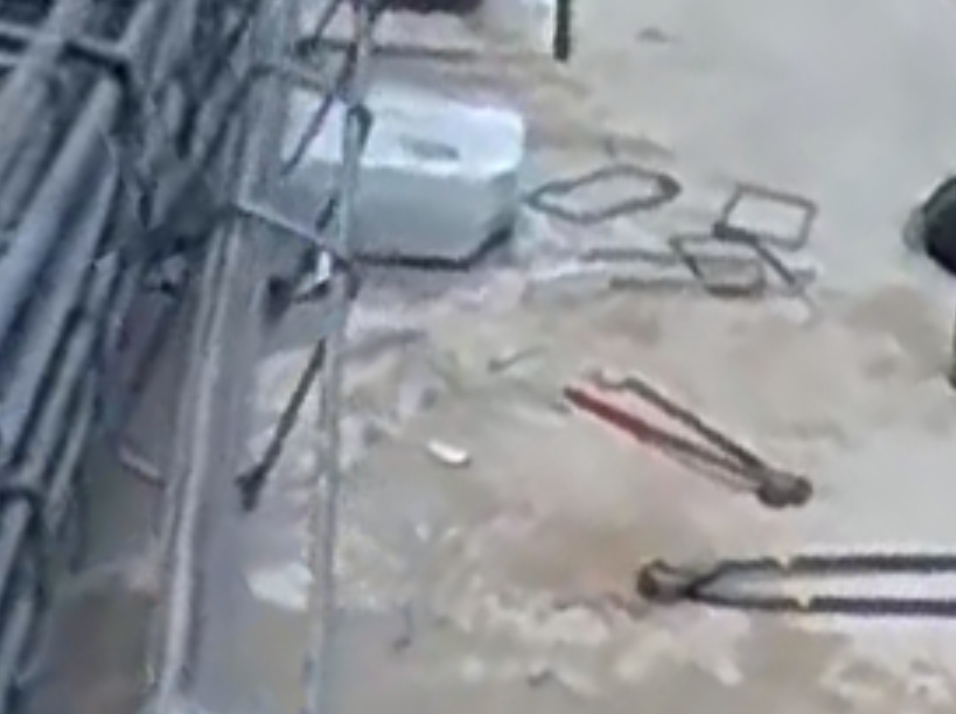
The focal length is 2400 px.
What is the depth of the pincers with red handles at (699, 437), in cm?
155.6
